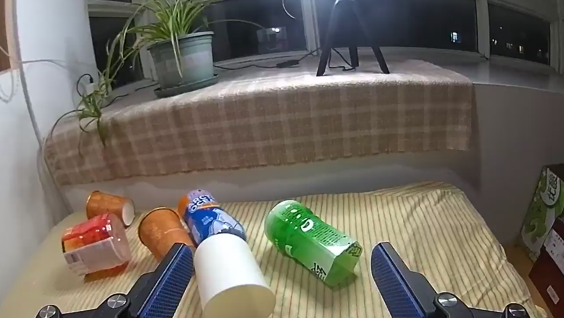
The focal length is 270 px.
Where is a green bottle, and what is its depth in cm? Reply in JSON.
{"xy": [298, 233], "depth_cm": 30.5}
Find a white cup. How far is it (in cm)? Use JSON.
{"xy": [237, 299], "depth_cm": 22.7}
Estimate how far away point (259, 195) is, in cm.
48.3
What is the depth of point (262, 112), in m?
0.41
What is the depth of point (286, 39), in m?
1.06
